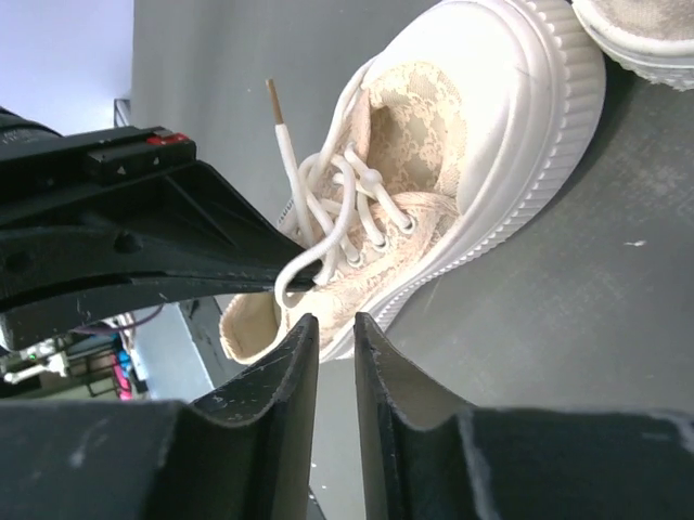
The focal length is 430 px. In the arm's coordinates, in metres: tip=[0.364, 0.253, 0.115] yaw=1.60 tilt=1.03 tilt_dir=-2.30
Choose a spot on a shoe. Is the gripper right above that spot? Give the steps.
Shoe: pixel (461, 129)
Spot straight below the gripper: (491, 274)
Gap right in the image ≈ 0.014 m (measured parallel to the ground, though from here the point appears left of the landing spot)
Gap up in the image ≈ 0.067 m
Image right, in the arm's axes = (cos(yaw), sin(yaw)) = (cos(1.60), sin(1.60)) = (-0.029, 1.000)
Image up, in the arm's axes = (-sin(yaw), cos(yaw)) = (-1.000, -0.029)
Move = gap right * image right + gap up * image up = 0.014 * (-0.029, 1.000) + 0.067 * (-1.000, -0.029) = (-0.067, 0.012) m
Goal = tip + move = (0.364, 0.253) + (-0.067, 0.012) = (0.297, 0.265) m
Distance to move = sqrt((-0.067)^2 + 0.012^2) = 0.068 m
Lined up (within 0.02 m)? 0.068 >= 0.02, so no
